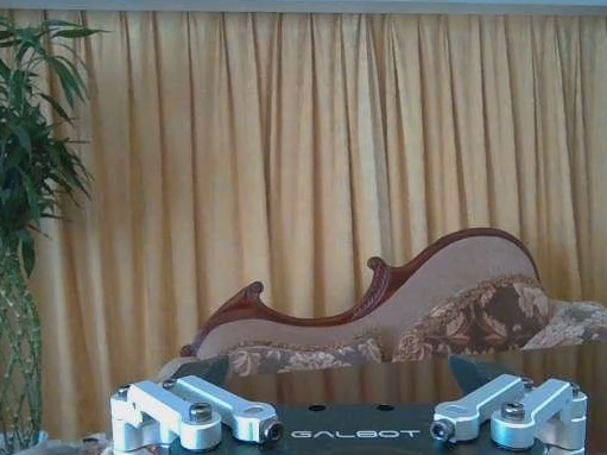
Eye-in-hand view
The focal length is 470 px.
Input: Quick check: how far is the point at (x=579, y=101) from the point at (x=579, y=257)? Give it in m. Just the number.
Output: 0.98
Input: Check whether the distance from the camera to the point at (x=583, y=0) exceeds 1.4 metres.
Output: Yes.
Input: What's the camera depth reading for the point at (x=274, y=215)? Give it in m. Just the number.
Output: 2.65
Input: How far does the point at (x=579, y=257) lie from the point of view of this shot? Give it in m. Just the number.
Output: 2.81
